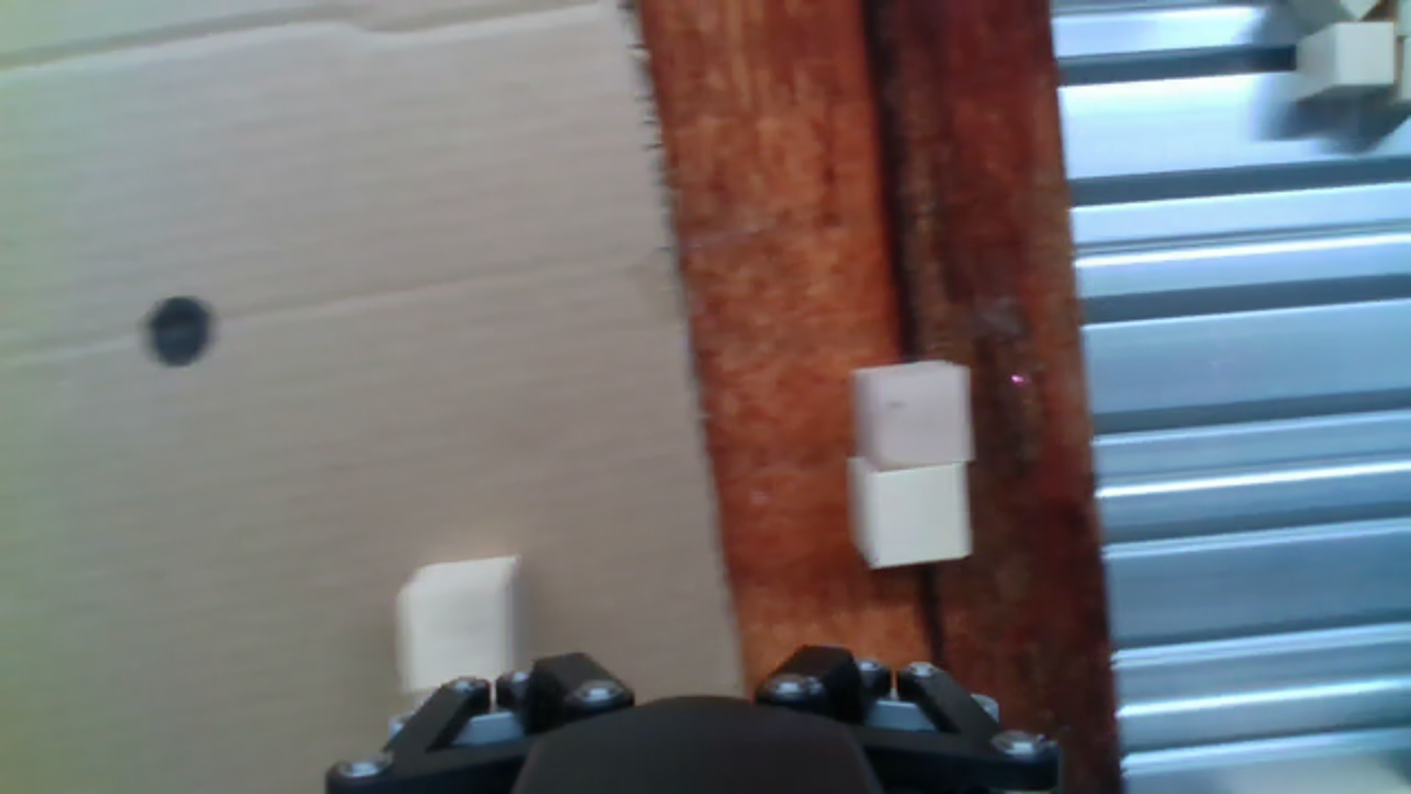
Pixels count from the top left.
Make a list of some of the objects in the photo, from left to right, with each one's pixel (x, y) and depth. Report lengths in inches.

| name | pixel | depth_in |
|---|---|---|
| cardboard sheet | [307, 307] | 12.5 |
| white cube | [455, 620] | 11.8 |
| white cube | [907, 415] | 12.2 |
| white cube | [918, 514] | 12.3 |
| corrugated metal sheet | [1244, 250] | 13.5 |
| white cube | [1343, 58] | 12.5 |

